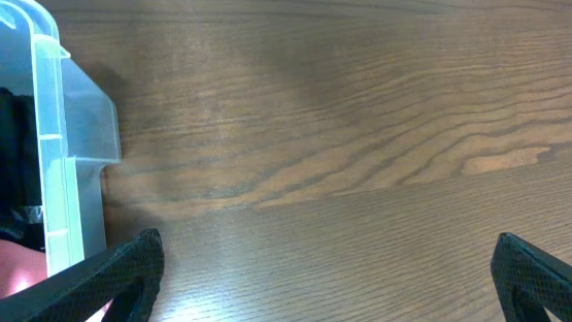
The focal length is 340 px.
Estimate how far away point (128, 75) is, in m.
0.319
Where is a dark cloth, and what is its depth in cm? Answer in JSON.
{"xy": [19, 151], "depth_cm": 28.1}
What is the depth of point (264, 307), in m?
0.306
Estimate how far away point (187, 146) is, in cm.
31.8
